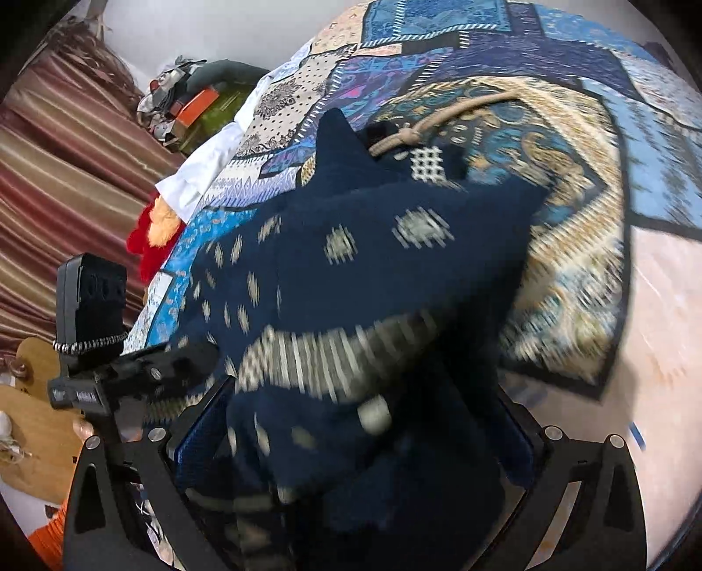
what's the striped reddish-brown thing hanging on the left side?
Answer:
a curtain
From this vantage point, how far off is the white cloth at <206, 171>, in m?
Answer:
Approximately 0.474m.
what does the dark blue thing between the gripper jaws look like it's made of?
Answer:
it looks like it's made of woven fabric.
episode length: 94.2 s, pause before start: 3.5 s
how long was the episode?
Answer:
94.2 s
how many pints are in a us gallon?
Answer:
8 pints
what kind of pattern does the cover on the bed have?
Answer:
patchwork with ornate prints
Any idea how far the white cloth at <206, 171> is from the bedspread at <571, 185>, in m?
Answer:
Approximately 0.609m.
